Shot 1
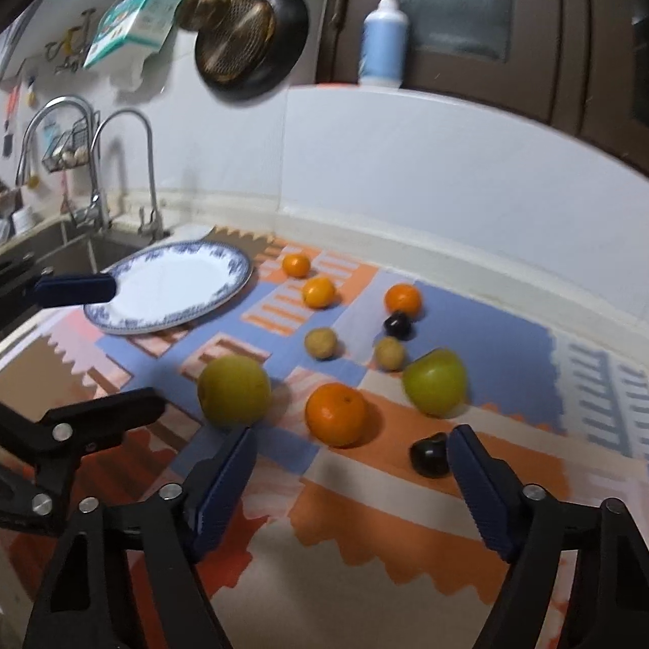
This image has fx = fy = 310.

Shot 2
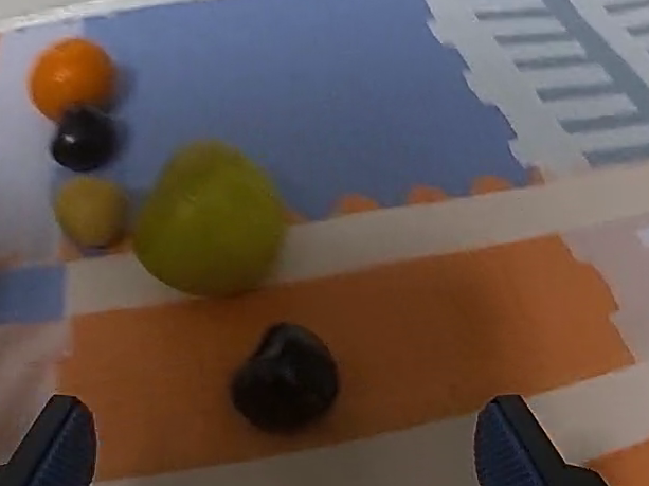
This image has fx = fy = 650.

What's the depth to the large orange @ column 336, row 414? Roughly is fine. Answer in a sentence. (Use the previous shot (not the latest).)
The camera is separated from the large orange @ column 336, row 414 by 18 centimetres.
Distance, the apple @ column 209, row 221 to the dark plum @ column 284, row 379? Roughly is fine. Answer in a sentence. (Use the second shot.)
The distance separating the apple @ column 209, row 221 and the dark plum @ column 284, row 379 is roughly 5 centimetres.
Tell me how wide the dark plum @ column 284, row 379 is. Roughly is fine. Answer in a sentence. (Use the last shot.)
Measured across, the dark plum @ column 284, row 379 comes to 3 centimetres.
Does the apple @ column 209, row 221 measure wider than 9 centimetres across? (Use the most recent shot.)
no
